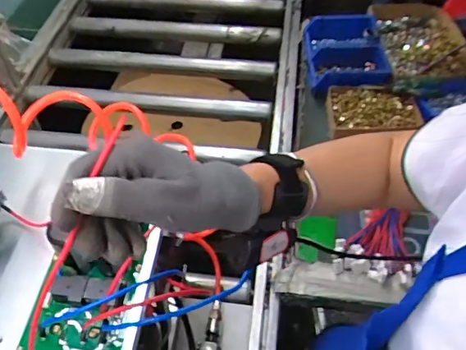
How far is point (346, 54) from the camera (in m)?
0.973
